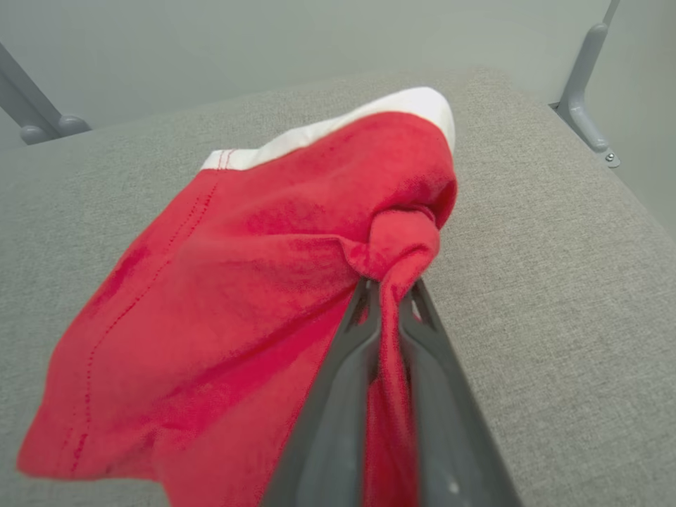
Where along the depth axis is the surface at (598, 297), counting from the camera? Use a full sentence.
The surface at (598, 297) appears at a camera distance of 0.179 m.
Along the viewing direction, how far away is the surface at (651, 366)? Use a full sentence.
The range from the camera to the surface at (651, 366) is 0.155 m.
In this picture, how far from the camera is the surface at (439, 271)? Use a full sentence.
The surface at (439, 271) has a depth from the camera of 0.198 m.
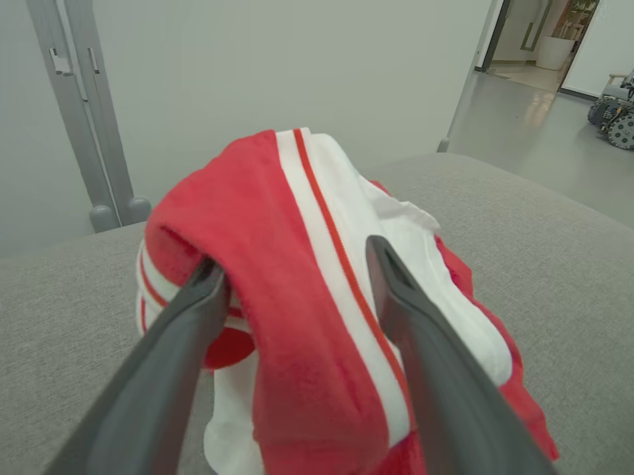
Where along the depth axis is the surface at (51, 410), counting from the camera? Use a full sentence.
The surface at (51, 410) appears at a camera distance of 0.178 m.
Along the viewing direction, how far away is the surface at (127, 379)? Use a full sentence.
The range from the camera to the surface at (127, 379) is 0.058 m.
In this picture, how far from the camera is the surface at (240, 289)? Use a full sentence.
The surface at (240, 289) has a depth from the camera of 0.089 m.
